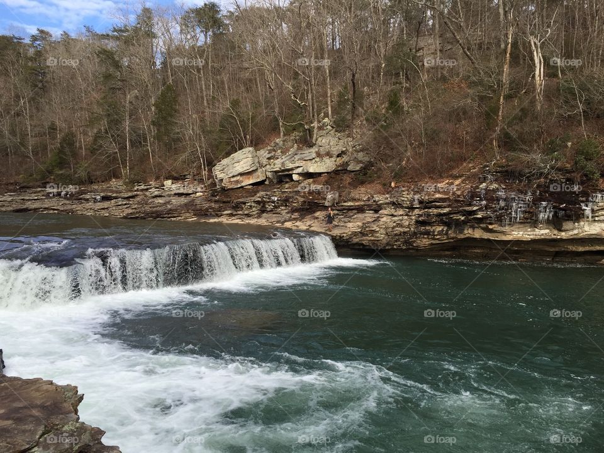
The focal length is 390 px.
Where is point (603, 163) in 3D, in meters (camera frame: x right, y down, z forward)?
(13.45, -2.79, 17.41)

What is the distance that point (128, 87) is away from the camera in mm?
41875

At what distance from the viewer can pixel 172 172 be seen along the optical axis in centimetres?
3362

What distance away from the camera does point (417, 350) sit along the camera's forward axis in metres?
8.80

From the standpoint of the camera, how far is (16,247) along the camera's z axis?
43.9ft

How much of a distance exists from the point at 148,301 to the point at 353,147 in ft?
59.4

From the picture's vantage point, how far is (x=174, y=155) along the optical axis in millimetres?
36094

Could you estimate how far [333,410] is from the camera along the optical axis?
6.34 m

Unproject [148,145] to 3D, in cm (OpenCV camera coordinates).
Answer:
(-1378, -727, 3512)

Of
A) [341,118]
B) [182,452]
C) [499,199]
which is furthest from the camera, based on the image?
[341,118]

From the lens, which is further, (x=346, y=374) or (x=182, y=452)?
(x=346, y=374)

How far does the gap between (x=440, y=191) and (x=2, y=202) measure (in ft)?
113

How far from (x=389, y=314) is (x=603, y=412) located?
218 inches

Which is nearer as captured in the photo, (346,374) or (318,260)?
(346,374)

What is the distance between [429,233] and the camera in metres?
20.2

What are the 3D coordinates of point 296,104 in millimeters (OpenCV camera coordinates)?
(-433, -9899, 31578)

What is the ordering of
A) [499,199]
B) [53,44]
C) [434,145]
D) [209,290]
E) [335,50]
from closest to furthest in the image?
[209,290], [499,199], [434,145], [335,50], [53,44]

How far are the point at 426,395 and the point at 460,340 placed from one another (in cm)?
302

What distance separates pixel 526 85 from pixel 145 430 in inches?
1077

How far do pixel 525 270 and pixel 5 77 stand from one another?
54.9 metres

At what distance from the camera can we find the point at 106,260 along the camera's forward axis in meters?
13.1

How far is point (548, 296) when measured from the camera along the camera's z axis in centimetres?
1312

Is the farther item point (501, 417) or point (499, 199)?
point (499, 199)
